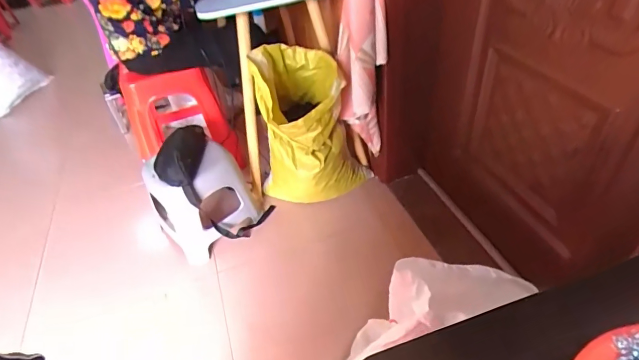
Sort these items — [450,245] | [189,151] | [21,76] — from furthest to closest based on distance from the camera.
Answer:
[21,76] > [450,245] > [189,151]

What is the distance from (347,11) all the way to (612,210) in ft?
2.567

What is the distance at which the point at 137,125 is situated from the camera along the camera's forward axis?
1.477 m

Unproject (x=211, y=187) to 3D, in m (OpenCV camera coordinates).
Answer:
(-0.347, 0.023, 1.262)

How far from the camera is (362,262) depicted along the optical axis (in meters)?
1.386

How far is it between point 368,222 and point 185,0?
967 millimetres

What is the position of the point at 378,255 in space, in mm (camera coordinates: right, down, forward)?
(210, 271, 1404)

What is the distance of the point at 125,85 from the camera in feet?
4.453

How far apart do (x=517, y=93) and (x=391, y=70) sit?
0.370m

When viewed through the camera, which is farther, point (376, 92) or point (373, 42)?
point (376, 92)

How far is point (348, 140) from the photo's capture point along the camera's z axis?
1506mm

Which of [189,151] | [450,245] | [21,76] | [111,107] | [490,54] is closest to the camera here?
[490,54]

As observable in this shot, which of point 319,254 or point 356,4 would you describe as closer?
point 356,4

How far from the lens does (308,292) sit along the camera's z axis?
4.553 ft

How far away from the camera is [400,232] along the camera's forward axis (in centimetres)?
146.6

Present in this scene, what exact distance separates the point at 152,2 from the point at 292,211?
818 mm

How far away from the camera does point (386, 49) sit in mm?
1155

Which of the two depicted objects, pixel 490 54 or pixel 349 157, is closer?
pixel 490 54

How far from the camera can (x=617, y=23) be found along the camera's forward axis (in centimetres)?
68.9

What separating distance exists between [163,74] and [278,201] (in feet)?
2.022

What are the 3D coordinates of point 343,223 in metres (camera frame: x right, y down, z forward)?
(0.092, 0.163, 1.474)

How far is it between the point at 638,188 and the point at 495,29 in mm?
492

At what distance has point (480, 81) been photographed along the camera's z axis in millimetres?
1136
